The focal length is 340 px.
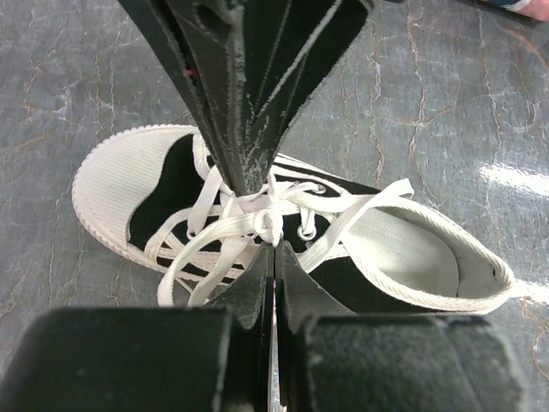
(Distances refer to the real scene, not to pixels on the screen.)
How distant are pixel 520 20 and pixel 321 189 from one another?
320 mm

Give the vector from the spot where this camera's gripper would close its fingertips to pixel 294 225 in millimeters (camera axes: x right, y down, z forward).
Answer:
(9, -10, 9)

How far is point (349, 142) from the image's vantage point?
0.262m

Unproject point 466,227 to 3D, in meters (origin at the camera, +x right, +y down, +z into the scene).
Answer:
(0.144, 0.015, 0.258)

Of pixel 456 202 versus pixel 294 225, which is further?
pixel 456 202

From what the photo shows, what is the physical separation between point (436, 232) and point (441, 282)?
0.116 feet

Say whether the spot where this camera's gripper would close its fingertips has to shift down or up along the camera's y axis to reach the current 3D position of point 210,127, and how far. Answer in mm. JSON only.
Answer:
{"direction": "up", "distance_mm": 44}

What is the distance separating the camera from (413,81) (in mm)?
287

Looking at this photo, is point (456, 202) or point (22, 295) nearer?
point (22, 295)

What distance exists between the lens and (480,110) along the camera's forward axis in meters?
0.289

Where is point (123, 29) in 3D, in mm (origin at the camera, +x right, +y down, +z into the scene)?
(-122, -138, 260)

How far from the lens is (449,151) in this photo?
10.77 inches

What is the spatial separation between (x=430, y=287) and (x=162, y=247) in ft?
0.512

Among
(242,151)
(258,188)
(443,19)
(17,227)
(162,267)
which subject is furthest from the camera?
(443,19)

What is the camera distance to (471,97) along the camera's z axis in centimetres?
29.2

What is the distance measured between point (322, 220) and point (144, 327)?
0.427 feet

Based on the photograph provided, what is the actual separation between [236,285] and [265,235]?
0.046 meters

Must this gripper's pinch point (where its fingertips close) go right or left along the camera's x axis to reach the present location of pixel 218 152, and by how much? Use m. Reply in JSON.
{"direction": "left", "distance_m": 0.020}

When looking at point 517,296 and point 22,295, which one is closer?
point 22,295

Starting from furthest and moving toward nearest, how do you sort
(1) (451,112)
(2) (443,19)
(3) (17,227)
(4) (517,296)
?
(2) (443,19) > (1) (451,112) > (4) (517,296) > (3) (17,227)

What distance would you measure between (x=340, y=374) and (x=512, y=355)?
0.056ft

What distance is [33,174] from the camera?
22.1 cm

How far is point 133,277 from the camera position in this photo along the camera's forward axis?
0.700 ft

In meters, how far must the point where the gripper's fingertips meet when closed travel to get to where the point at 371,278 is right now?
0.047

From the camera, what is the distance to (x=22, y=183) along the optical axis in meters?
0.219

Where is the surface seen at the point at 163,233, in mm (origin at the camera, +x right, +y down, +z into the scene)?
(-61, 14, 178)

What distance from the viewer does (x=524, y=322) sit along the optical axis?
9.60 inches
